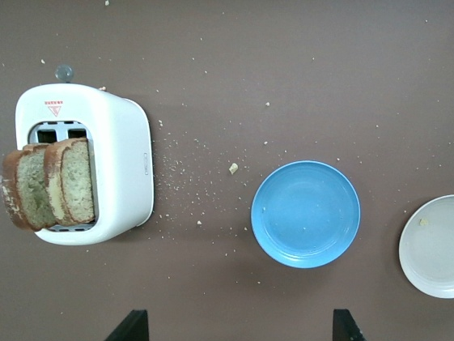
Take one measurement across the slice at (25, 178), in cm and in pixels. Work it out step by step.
True size ~ 9.8 cm
Edges: (22, 149), (31, 230)
Size in the image = sqrt((31 - 22)**2 + (230 - 149)**2) = 81 px
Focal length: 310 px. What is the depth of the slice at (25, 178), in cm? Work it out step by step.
Distance from the camera = focal length * true size / size in the image = 310 * 9.8 / 81 = 37.5 cm
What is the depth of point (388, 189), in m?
0.578
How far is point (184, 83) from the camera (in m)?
0.558
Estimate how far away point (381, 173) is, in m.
0.575
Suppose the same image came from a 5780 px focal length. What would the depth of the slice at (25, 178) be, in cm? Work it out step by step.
Distance from the camera = focal length * true size / size in the image = 5780 * 9.8 / 81 = 699.3 cm
